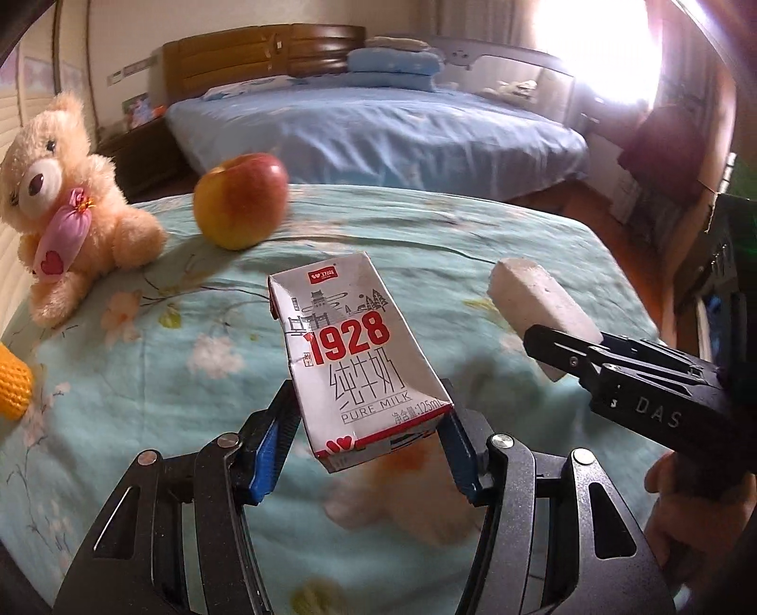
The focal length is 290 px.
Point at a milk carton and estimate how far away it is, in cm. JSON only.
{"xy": [360, 360], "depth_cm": 10.0}
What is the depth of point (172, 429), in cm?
13.5
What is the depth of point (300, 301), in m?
0.12
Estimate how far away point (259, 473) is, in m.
0.07
